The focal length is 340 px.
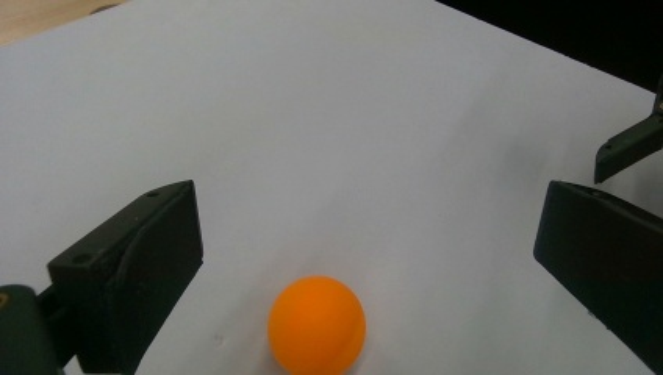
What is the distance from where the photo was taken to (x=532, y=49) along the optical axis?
349 millimetres

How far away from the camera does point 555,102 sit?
11.83 inches

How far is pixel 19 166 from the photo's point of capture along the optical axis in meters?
0.185

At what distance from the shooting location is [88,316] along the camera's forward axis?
0.191 ft

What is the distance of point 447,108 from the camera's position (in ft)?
0.892

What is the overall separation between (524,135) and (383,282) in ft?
0.589

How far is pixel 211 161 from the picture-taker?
20.6 centimetres

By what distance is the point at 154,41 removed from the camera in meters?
0.266

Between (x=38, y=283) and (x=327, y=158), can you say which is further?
(x=327, y=158)

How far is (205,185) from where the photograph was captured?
19.6 cm

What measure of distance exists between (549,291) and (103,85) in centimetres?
31.0

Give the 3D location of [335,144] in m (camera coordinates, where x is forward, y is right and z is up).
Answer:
(0.230, 0.002, 0.029)

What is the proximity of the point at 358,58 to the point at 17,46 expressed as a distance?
9.91 inches

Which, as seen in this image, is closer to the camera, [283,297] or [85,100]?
[283,297]

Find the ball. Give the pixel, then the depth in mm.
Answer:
(316,324), 129 mm

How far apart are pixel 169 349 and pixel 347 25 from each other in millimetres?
296

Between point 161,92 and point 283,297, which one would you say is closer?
point 283,297

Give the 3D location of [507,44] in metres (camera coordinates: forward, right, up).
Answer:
(0.347, 0.181, 0.148)
